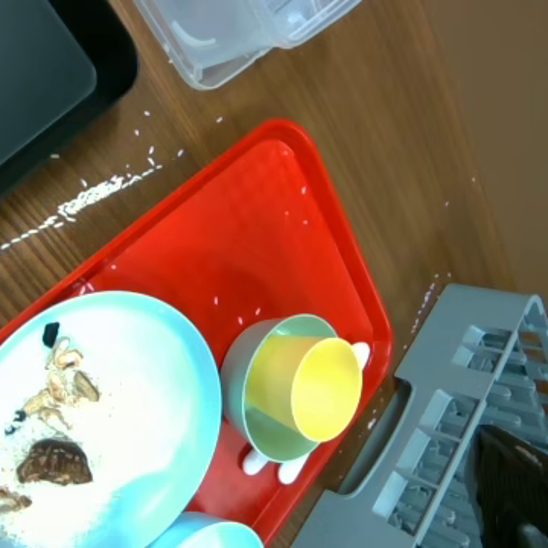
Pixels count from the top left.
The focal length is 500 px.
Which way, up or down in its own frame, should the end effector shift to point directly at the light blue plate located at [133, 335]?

The gripper should go down.

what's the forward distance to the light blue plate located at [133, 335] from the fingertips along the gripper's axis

The light blue plate located at [133, 335]: 21.8 centimetres.

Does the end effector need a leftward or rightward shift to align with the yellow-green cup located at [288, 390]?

Right, I think.

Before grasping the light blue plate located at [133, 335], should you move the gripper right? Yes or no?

No.

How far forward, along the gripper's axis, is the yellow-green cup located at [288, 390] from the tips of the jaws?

Roughly 19.5 centimetres.

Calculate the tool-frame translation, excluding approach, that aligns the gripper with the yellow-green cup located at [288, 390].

Go 4.0 centimetres to the right and 14.5 centimetres down.

